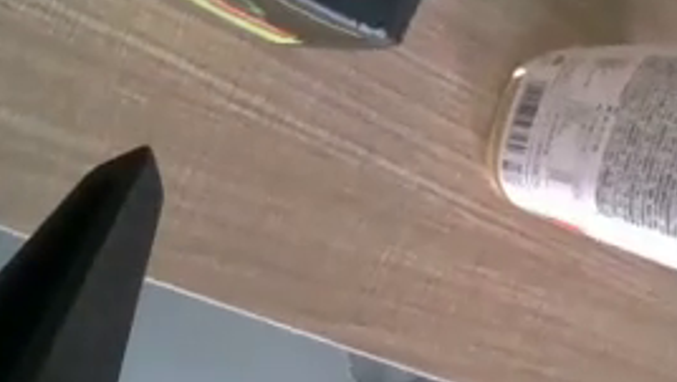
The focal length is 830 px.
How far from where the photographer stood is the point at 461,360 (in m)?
0.310

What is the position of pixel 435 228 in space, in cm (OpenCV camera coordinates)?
(3.6, 1.4, 29.7)

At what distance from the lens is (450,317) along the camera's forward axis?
30.5 cm

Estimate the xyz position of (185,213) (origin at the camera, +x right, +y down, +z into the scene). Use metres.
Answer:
(-0.048, 0.007, 0.269)

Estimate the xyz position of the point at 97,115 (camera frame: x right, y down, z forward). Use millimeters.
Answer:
(-72, -23, 256)

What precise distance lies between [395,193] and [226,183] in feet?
0.194

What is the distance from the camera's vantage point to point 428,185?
293 mm

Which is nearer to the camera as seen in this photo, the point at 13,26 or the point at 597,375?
the point at 13,26

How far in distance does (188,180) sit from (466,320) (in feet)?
0.381

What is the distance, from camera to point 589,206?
23.8 cm

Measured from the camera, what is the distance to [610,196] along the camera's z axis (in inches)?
8.92

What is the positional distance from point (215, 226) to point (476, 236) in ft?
0.314

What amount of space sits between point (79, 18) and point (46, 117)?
0.031 metres

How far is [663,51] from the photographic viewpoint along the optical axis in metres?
0.232

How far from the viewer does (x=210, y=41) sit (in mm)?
262

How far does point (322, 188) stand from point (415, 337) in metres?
0.068

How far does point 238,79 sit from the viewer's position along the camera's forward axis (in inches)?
10.51

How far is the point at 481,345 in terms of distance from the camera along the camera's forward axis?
0.312m

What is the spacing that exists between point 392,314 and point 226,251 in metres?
0.066
